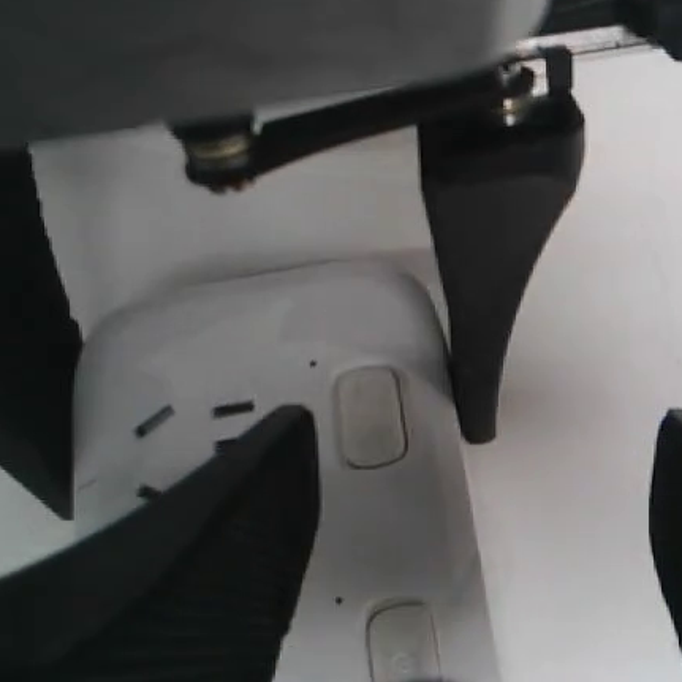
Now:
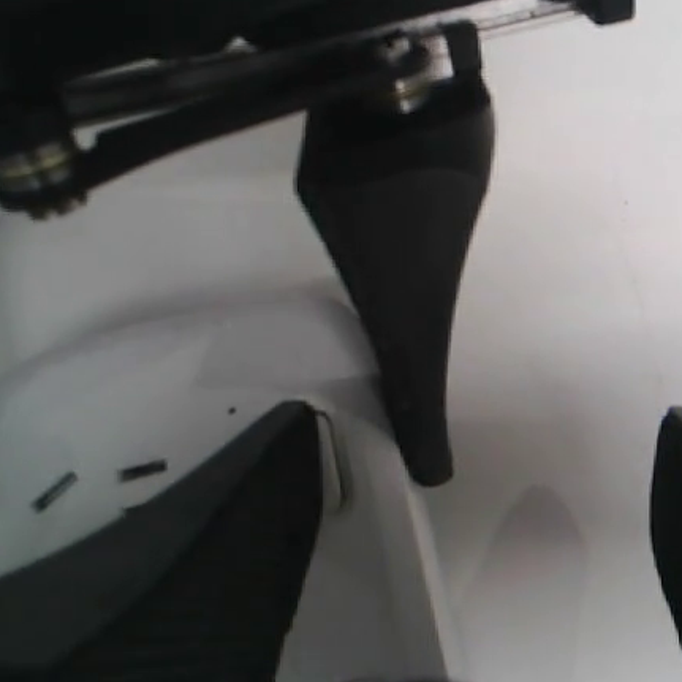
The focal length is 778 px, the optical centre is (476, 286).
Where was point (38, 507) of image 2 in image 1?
[139, 433]
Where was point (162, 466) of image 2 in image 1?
[250, 406]
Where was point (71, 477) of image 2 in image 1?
[169, 410]
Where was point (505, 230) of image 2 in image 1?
hidden
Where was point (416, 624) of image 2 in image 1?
[464, 558]
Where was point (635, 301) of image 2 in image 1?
[662, 295]
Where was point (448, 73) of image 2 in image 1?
[544, 91]
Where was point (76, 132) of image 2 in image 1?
[254, 123]
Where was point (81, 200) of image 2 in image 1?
[251, 181]
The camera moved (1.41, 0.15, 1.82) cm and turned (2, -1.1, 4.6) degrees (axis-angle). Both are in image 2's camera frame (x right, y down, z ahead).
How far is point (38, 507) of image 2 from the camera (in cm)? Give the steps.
In image 1: (139, 433)
Lens distortion: small
Corrected for the turn = (139, 433) rotated by (-2, 1.1, -4.6) degrees = (168, 486)
Shift in x = 168 - 38 = 130 px
Pixels from centre = 168 - 476 = -308 px
Depth = (focal length × move right - pixels from centre × move ahead) / shift = (778 × 1.41 - (-308) × 1.82) / 130 = (1096.98 - (-560.56)) / 130 = 1657.54 / 130 = 12.8 cm
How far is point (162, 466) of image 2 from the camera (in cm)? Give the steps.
In image 1: (250, 406)
Lens distortion: small
Corrected for the turn = (250, 406) rotated by (-2, 1.1, -4.6) degrees = (276, 450)
Shift in x = 276 - 162 = 114 px
Pixels from centre = 276 - 476 = -200 px
Depth = (focal length × move right - pixels from centre × move ahead) / shift = (778 × 1.41 - (-200) × 1.82) / 114 = (1096.98 - (-364)) / 114 = 1460.98 / 114 = 12.8 cm
